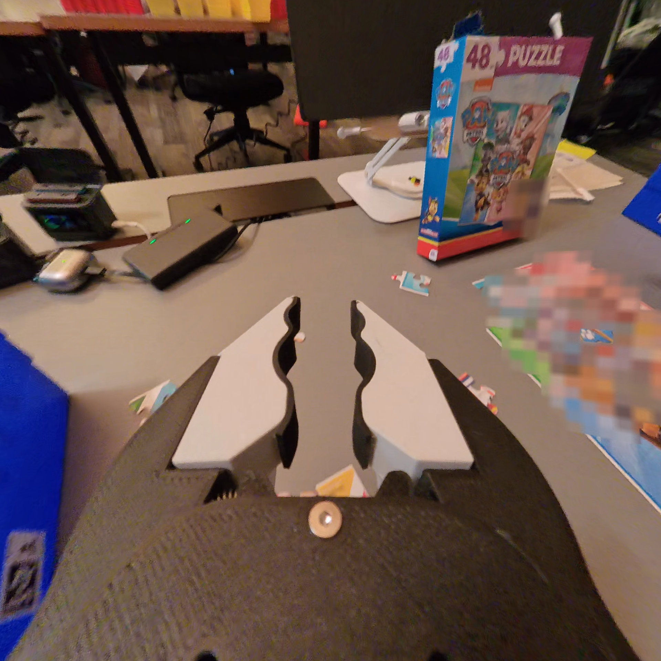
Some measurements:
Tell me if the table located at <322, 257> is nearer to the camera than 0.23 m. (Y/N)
N.
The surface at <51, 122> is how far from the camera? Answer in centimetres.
Estimated at 222 cm.
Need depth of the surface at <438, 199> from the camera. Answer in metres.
That's 0.33 m.
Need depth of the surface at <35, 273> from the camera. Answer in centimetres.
The surface at <35, 273> sits about 32 cm away.
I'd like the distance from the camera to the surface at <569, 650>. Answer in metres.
Somewhere near 0.04 m.
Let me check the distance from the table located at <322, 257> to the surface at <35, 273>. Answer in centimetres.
About 34 cm.
